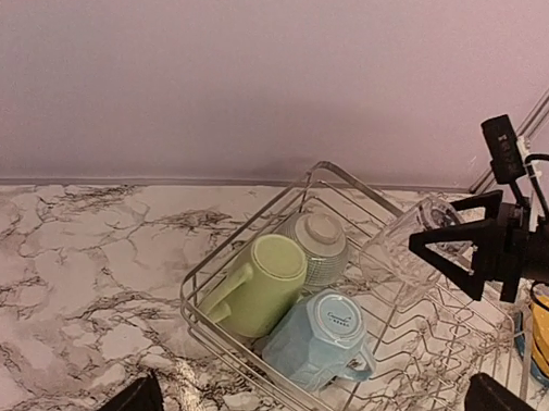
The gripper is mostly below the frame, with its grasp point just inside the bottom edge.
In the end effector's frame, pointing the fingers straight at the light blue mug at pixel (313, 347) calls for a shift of 0.1 inches right and 5.8 inches down.
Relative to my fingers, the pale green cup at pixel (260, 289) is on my left.
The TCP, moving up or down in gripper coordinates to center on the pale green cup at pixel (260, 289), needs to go 4.8 inches down.
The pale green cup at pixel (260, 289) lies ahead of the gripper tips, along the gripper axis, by 8.4 inches.
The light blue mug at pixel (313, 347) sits 8.7 inches from the gripper's fingertips.
